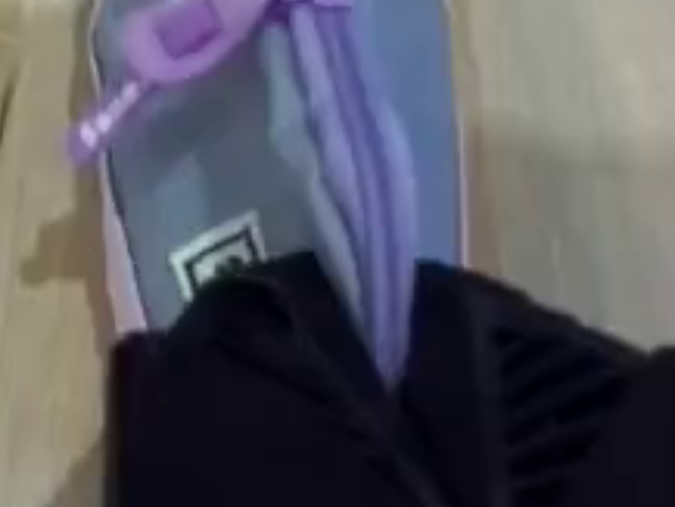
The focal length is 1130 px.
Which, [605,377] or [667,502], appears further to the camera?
[605,377]

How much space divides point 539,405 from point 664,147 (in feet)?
0.729

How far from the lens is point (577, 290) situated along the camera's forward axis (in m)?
0.321

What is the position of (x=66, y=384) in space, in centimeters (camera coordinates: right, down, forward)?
(-6.3, 3.1, 25.9)

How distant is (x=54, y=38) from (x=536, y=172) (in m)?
0.142

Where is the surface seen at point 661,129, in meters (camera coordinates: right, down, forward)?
(0.093, -0.037, 0.364)

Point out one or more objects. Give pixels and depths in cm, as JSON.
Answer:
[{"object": "bag", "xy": [272, 35], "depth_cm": 19.8}]

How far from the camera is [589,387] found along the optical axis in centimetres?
15.8

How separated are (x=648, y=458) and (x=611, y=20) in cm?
26.2

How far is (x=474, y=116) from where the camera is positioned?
0.344m

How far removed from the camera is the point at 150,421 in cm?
14.4

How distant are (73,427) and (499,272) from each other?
4.87 inches

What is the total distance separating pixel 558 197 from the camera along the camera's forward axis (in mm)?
337

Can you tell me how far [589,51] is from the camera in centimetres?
37.2

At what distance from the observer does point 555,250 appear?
1.071 feet

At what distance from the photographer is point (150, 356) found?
15.7 centimetres
